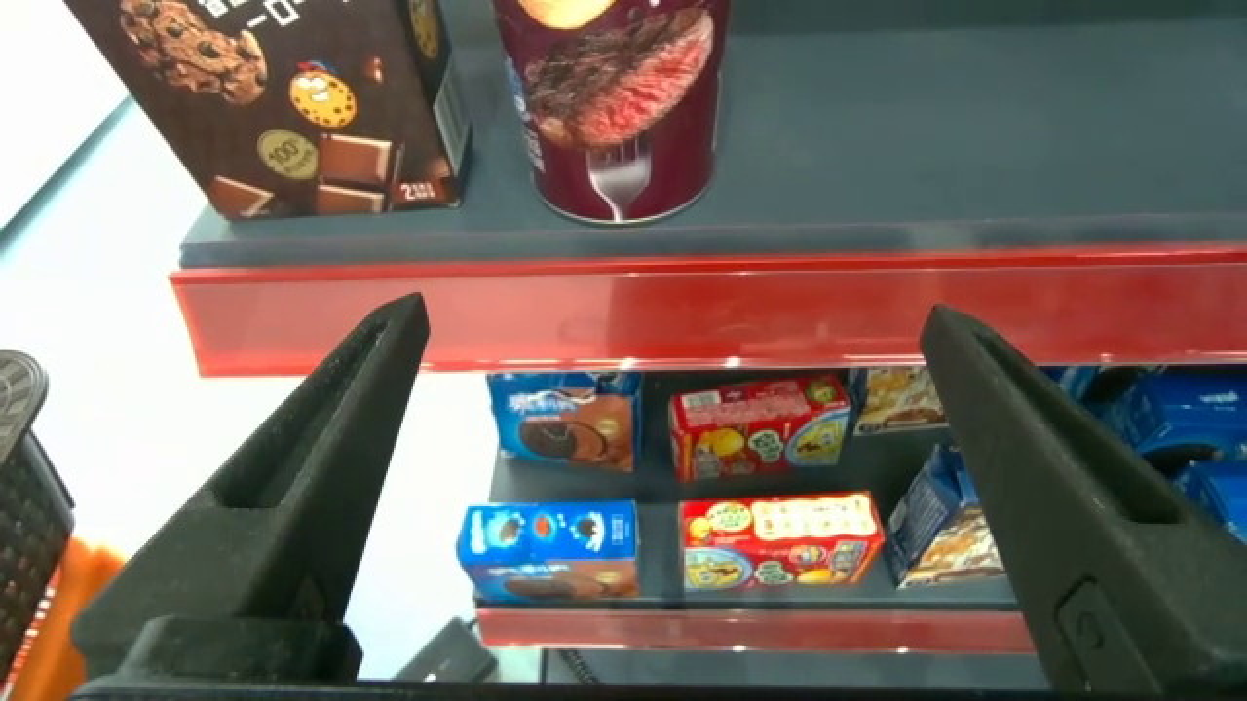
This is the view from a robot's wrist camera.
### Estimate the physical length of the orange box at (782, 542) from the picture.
about 150 millimeters

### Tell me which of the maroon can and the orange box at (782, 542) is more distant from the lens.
the orange box

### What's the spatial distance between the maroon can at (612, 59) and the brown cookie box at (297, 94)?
about 96 millimeters

